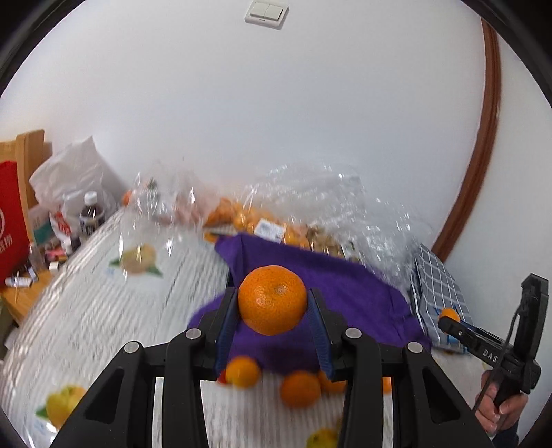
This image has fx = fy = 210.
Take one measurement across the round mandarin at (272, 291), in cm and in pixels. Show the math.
True size ≈ 4.0 cm
Endpoints: (272, 265), (272, 336)
Apparent size = 336 - 265 = 71 px
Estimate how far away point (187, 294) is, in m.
0.262
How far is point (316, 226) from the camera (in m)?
0.479
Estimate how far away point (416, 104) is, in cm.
40.4
